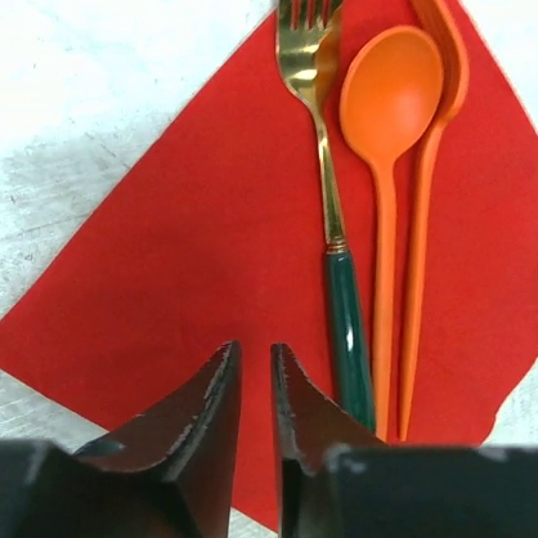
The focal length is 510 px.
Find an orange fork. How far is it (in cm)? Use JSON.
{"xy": [430, 8], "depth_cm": 17.5}
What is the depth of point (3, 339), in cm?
15.1
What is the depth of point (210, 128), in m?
0.16
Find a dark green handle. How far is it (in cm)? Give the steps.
Location: (348, 340)
Opposite edges: (331, 344), (365, 340)
Size in pixels = √((365 − 331)² + (344 − 340)²) = 34 px
Actual size ≈ 1.3 cm
Depth = focal length × actual size ÷ size in pixels = 510 × 1.3 ÷ 34 = 19.5 cm
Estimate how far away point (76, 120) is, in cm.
14.7
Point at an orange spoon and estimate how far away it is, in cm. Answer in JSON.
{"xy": [390, 94], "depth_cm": 17.6}
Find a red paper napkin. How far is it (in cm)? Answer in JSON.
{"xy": [196, 256], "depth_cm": 16.9}
